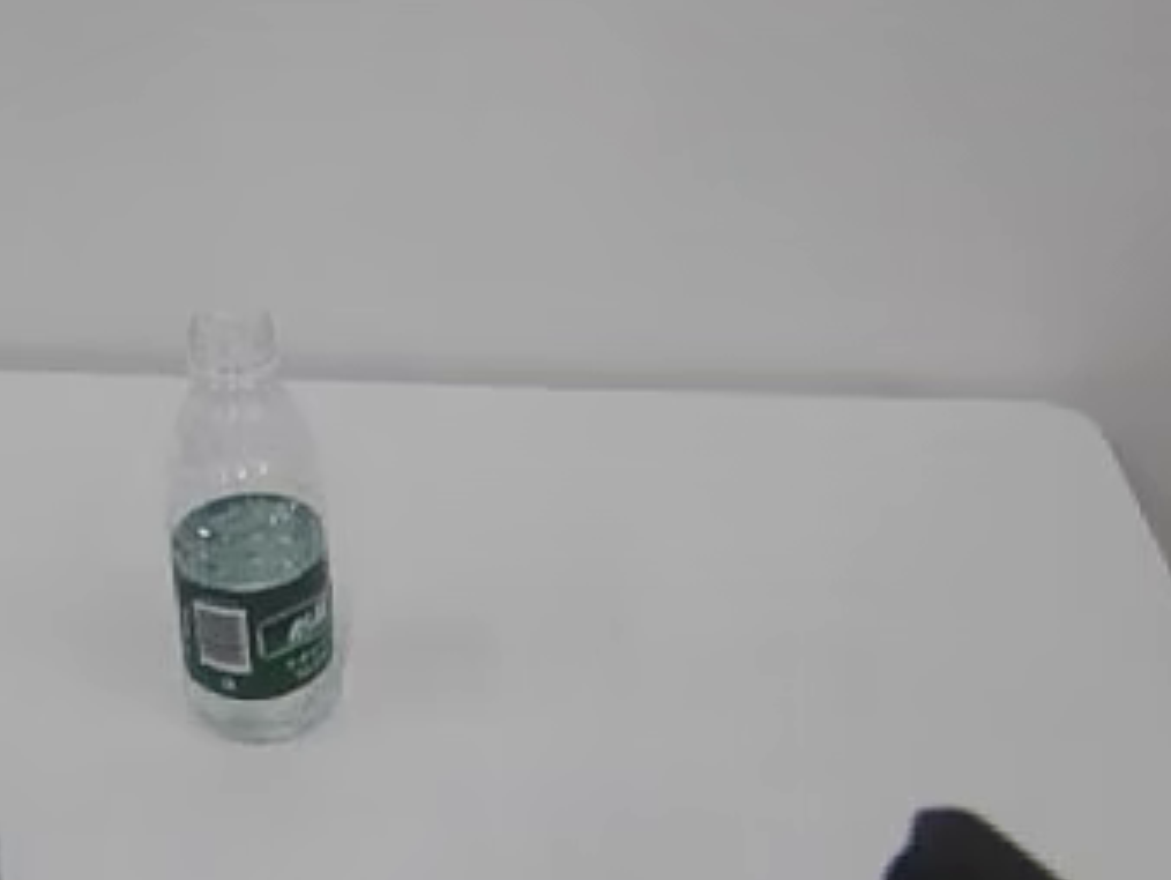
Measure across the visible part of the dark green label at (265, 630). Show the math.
Physical span ~ 5.6 cm
Edge pixels: (183, 634), (332, 627)
Span in pixels = sqrt((332 - 183)**2 + (634 - 627)**2) = 149 px
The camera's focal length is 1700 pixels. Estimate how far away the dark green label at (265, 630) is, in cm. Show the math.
Depth = focal length * physical span / span in pixels = 1700 * 5.6 / 149 = 63.9 cm
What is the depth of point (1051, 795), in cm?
63.2
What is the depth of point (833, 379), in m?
0.874
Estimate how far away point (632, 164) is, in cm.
81.4
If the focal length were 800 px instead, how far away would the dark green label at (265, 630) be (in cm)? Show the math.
Depth = focal length * physical span / span in pixels = 800 * 5.6 / 149 = 30.1 cm
